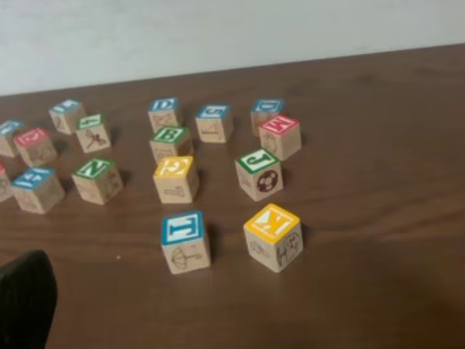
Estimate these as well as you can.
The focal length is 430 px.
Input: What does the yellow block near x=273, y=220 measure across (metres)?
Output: 0.027 metres.
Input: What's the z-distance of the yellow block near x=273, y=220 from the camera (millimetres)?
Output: 304 millimetres.
